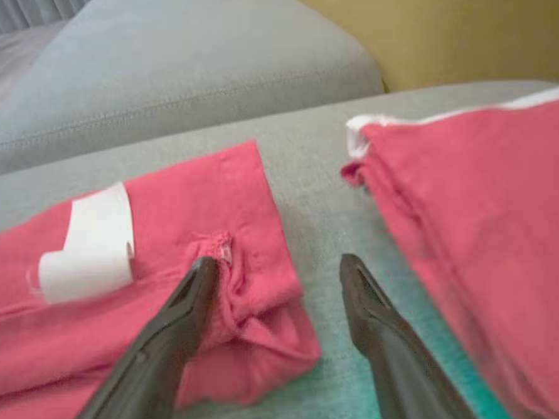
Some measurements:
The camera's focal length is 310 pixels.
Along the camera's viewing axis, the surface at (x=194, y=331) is 0.082 m out.
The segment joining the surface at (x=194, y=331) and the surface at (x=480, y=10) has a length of 0.427 m.
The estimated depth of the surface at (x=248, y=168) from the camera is 0.126 m.
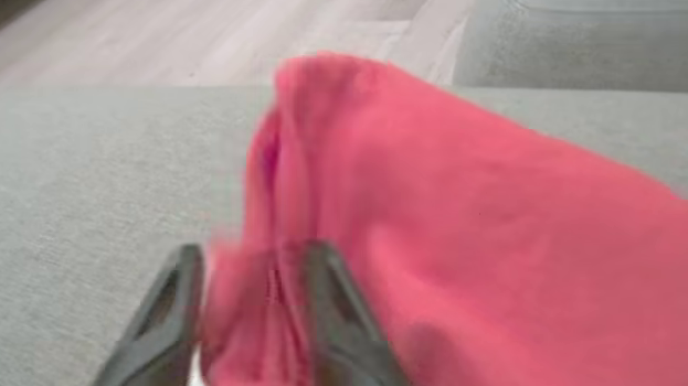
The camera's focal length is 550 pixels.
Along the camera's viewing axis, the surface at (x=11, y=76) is 1.409 m out.
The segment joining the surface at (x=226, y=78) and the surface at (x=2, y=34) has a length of 1.152 m.
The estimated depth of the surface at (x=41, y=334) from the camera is 0.182 m.
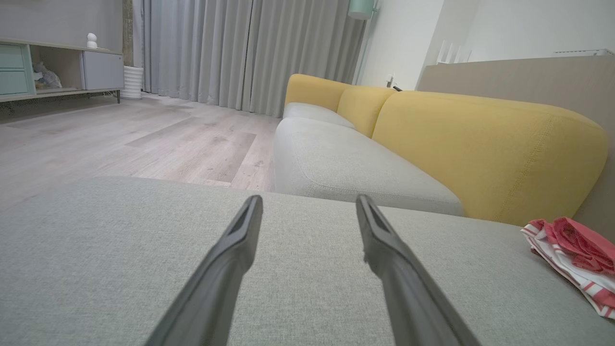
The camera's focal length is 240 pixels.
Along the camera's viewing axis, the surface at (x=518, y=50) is 1.271 m out.
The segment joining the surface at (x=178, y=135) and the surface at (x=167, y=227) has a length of 1.775 m.
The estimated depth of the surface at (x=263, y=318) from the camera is 0.197 m.
